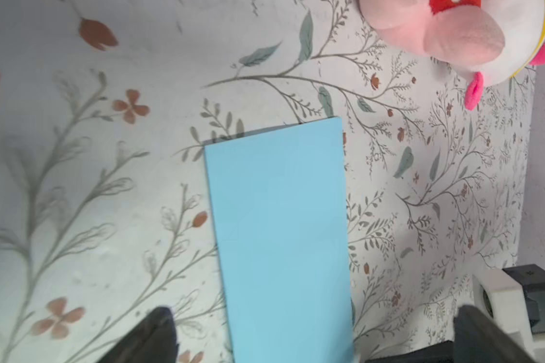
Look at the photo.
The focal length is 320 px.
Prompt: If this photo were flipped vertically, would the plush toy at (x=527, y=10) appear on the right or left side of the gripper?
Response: right

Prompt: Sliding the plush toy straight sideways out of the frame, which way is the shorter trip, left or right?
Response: right

